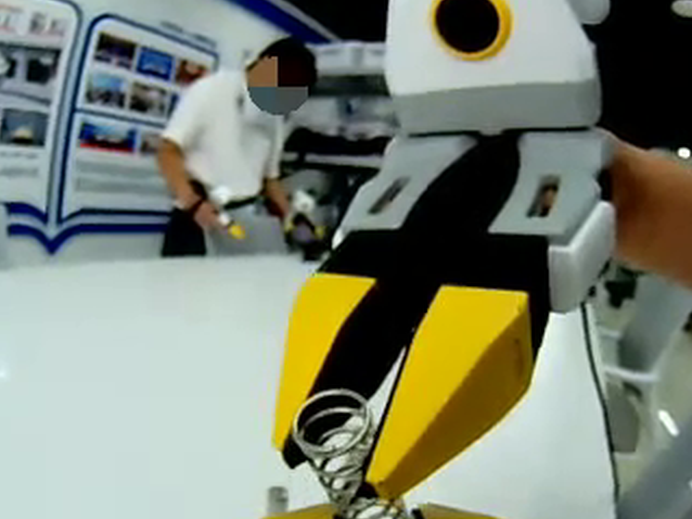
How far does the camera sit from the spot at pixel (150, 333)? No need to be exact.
Maybe 61 cm.
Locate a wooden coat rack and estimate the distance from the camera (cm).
There isn't a wooden coat rack in this view.
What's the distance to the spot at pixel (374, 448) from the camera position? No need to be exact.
About 8 cm from the camera.
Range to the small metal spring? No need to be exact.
8 cm from the camera.
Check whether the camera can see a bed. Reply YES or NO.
NO
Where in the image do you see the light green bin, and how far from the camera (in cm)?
This photo doesn't show any light green bin.
